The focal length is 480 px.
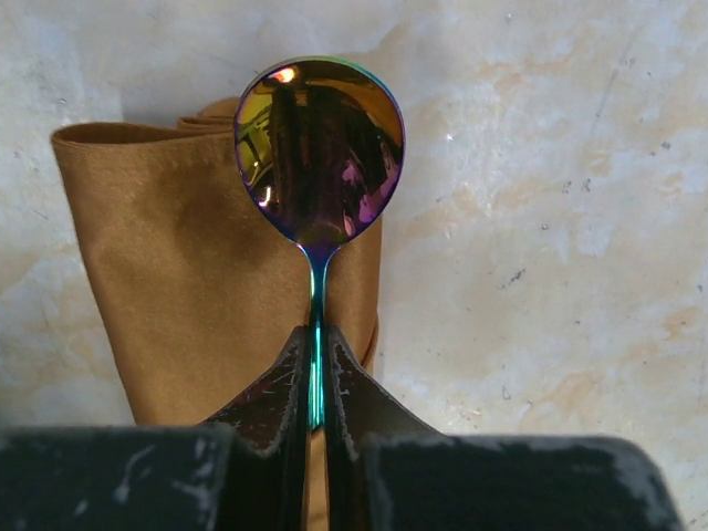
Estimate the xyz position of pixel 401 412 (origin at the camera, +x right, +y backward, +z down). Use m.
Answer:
(0.008, -0.084, 0.026)

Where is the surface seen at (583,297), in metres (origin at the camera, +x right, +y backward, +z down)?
(0.086, -0.184, 0.012)

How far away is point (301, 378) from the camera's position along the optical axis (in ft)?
0.324

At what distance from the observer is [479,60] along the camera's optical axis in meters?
0.148

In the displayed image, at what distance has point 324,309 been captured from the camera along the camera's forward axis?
0.467 ft

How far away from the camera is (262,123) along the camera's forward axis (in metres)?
0.119

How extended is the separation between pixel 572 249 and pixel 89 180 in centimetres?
16.0

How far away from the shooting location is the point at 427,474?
3.2cm

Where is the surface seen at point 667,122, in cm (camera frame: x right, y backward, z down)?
(10.3, -16.2, -4.7)

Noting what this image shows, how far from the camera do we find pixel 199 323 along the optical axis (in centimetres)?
15.4

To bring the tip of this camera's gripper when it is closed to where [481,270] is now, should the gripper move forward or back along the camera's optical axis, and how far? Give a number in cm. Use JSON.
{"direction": "forward", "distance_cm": 2.7}

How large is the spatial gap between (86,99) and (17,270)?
65 millimetres

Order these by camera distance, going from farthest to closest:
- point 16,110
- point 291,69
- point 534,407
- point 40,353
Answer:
point 534,407 → point 40,353 → point 16,110 → point 291,69

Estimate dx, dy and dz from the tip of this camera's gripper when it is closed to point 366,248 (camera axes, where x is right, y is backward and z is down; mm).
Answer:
(15, -4, -27)

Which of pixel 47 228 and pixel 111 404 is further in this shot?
pixel 111 404

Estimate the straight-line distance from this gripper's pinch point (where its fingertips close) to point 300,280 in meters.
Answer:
0.018

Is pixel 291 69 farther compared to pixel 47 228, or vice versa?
pixel 47 228

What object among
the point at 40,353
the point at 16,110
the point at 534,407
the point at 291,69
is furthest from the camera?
the point at 534,407

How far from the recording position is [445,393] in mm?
195

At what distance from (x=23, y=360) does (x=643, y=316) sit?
0.236 m

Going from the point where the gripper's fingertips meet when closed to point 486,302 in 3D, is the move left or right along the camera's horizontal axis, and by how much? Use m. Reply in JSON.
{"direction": "right", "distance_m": 0.060}

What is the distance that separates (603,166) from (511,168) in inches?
1.26

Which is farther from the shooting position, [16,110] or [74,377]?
[74,377]

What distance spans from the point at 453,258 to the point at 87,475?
15.2 centimetres

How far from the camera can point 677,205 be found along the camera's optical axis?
0.173 metres

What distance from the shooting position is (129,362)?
0.157 m
